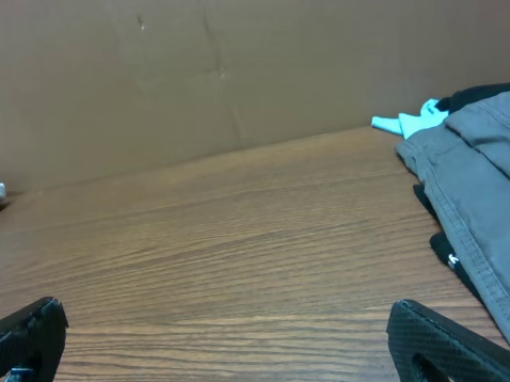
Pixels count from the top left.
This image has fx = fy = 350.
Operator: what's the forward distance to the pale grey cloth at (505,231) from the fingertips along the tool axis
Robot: 16.7 cm.
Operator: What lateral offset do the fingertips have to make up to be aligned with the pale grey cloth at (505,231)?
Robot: 22.3 cm to the right.
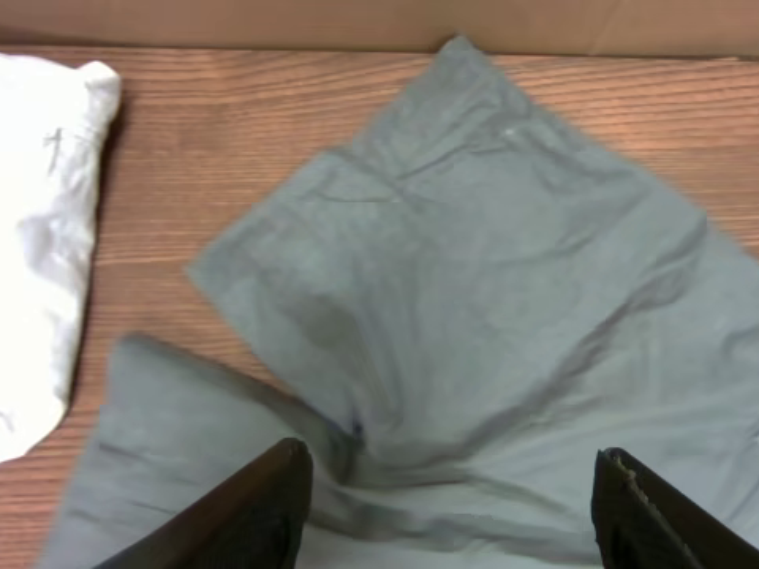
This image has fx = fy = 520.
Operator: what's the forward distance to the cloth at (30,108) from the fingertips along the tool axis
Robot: 25.0 cm.
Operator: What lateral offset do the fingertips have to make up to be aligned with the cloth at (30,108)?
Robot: 25.6 cm to the left.
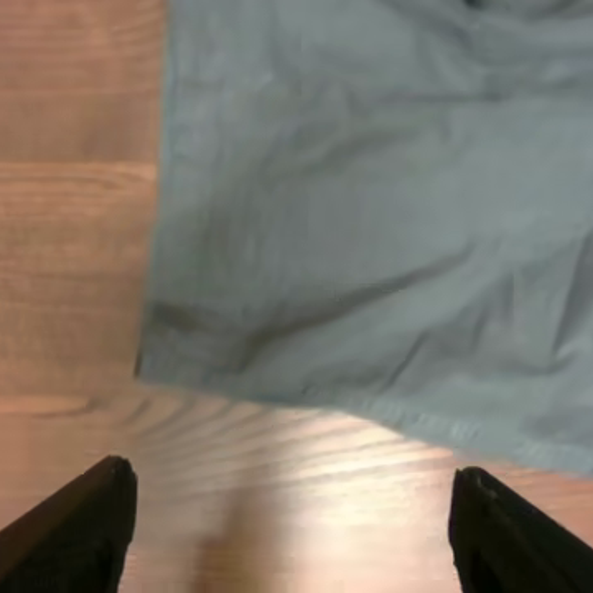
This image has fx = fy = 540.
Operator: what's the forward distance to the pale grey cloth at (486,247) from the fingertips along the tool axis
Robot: 25.7 cm.
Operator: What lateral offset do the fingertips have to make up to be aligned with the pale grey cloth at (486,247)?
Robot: 12.4 cm to the right.
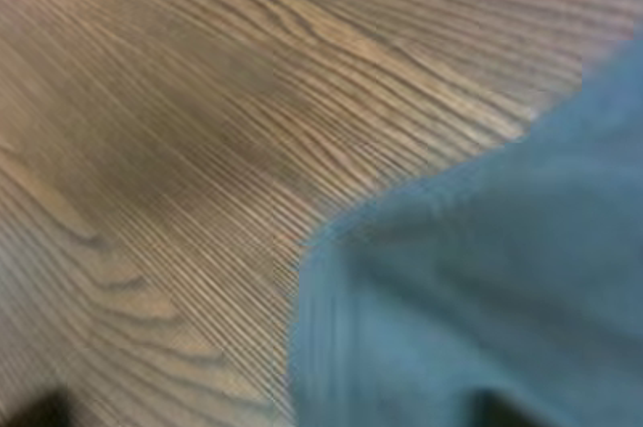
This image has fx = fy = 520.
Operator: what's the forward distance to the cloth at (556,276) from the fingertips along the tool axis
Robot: 9.6 cm.
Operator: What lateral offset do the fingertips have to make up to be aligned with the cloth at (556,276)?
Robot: 10.6 cm to the right.
